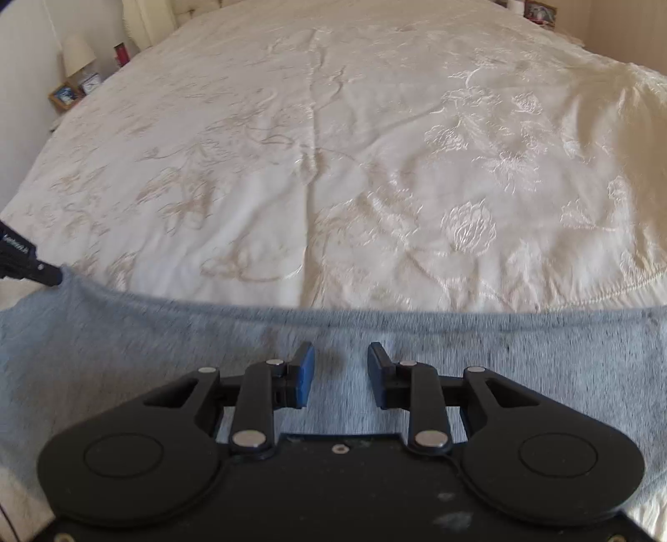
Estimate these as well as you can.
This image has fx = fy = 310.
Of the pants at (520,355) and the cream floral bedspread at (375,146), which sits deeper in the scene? That would be the cream floral bedspread.
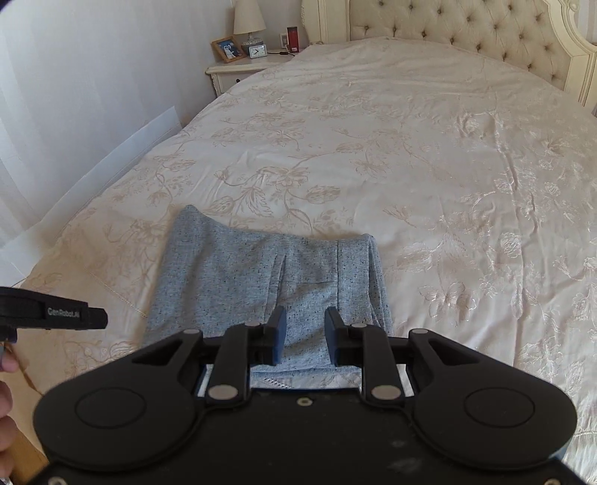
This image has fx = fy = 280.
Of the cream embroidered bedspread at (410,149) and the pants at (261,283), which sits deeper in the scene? That would be the cream embroidered bedspread.
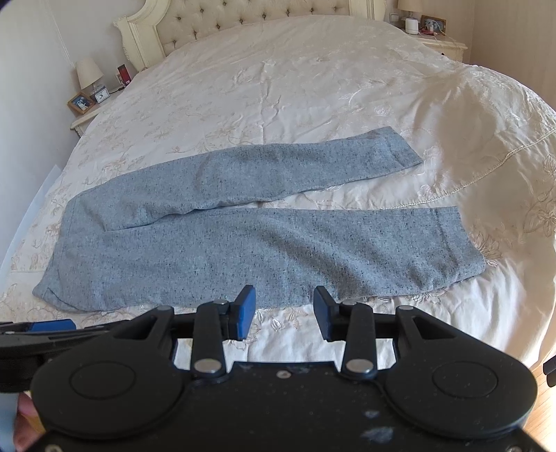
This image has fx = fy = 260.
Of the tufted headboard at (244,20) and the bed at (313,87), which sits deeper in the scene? That would be the tufted headboard.
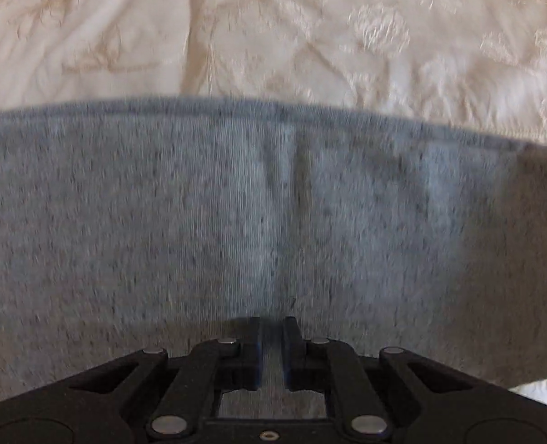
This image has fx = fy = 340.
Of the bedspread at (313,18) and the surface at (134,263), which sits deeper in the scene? That would be the bedspread at (313,18).
